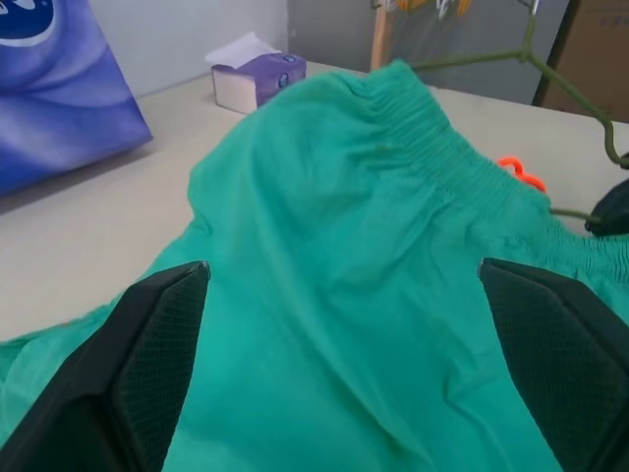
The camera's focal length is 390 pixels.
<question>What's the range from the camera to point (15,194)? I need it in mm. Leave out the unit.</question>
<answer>396</answer>
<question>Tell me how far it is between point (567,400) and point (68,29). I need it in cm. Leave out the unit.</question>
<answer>49.5</answer>
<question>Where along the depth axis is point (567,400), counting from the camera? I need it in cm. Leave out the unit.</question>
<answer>6.9</answer>
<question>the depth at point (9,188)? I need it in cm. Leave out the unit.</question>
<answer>35.9</answer>
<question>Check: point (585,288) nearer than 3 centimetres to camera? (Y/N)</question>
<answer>N</answer>
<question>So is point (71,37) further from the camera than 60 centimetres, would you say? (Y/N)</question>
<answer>N</answer>
